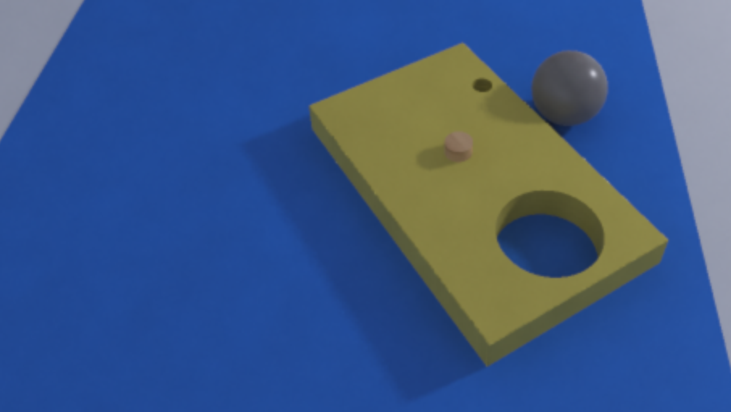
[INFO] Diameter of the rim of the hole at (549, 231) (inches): 1.9
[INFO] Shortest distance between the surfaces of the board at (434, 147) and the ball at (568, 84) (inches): 0.2
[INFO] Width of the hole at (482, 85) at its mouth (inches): 0.4
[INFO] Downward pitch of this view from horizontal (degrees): 51
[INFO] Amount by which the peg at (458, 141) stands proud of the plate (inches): 0.3
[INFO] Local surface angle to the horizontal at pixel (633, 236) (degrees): 0
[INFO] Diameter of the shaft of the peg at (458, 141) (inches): 0.5
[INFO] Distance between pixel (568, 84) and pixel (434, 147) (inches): 3.0
